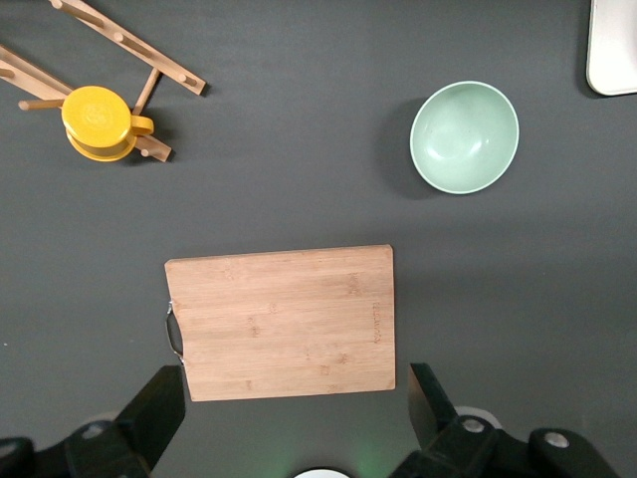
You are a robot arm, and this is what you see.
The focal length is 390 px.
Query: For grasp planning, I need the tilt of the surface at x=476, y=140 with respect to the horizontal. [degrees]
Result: 19 degrees
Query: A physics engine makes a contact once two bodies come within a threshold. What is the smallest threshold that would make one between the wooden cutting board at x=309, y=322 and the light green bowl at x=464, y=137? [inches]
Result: 4.1 in
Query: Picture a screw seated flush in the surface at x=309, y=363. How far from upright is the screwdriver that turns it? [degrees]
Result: 0 degrees
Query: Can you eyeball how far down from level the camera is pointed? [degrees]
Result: 75 degrees
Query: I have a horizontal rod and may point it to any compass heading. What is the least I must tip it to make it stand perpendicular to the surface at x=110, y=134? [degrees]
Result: 63 degrees
